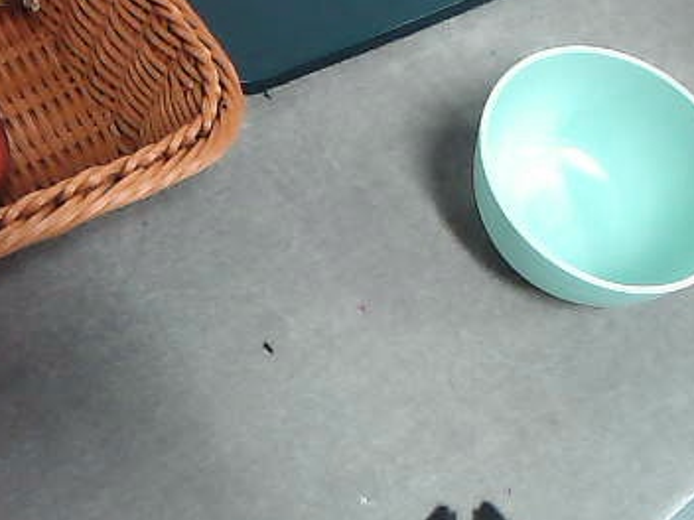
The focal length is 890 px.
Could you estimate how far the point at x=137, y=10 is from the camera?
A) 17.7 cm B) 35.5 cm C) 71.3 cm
B)
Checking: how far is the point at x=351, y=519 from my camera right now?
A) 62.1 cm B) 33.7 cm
B)
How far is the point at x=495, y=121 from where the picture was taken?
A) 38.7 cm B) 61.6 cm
A)
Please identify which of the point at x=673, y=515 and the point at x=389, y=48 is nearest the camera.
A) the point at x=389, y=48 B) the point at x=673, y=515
B)
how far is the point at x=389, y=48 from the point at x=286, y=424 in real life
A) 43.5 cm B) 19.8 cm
B)
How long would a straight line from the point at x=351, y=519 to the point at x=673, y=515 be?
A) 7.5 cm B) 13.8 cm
B)
